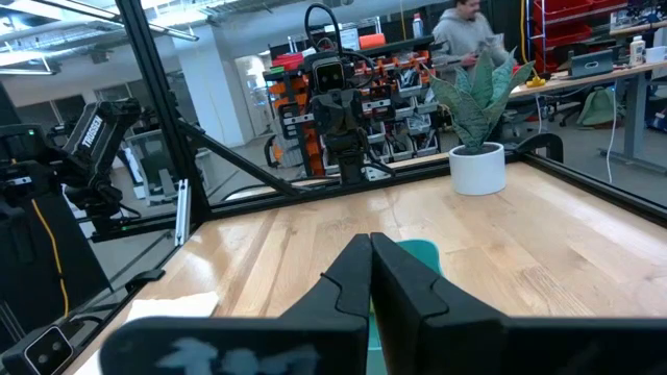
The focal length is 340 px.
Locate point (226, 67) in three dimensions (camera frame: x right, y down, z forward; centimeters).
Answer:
(-144.9, -162.6, 450.5)

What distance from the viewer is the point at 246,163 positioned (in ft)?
2.390

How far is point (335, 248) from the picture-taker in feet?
1.693

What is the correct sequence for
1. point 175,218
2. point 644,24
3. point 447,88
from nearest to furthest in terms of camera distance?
point 447,88, point 175,218, point 644,24

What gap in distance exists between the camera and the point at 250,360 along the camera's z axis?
0.035 m

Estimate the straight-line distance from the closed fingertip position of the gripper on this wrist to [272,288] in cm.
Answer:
36.5

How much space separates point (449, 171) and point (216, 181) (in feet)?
11.172

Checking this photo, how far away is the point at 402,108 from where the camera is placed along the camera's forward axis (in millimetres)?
2063

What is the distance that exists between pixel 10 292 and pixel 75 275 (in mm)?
294

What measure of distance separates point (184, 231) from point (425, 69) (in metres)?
1.748

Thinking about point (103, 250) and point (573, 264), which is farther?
point (103, 250)

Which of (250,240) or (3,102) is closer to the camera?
(250,240)

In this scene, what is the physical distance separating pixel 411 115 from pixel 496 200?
1.542 m

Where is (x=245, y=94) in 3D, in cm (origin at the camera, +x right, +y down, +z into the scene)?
(-125.6, -132.5, 473.6)

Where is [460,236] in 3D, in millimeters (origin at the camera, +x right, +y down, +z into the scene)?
(176, 68, 473)

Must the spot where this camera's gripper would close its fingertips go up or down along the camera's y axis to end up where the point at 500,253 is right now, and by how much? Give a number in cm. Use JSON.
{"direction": "down", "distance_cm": 6.2}

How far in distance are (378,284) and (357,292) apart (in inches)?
0.86

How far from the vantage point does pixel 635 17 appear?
2.862 metres

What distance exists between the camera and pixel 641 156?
8.338 feet

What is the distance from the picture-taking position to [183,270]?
0.546 metres

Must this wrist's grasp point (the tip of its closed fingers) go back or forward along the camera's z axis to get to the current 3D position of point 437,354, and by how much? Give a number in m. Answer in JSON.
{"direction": "back", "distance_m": 0.057}

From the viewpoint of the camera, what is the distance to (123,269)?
2.304m

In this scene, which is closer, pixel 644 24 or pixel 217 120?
pixel 644 24

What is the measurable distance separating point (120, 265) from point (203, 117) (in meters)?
2.601

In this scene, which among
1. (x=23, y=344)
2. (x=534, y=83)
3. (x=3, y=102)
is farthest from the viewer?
(x=534, y=83)

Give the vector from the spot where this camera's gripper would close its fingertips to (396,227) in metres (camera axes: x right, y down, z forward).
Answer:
(0.088, 0.044, 0.431)

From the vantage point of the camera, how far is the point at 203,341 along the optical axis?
0.035m
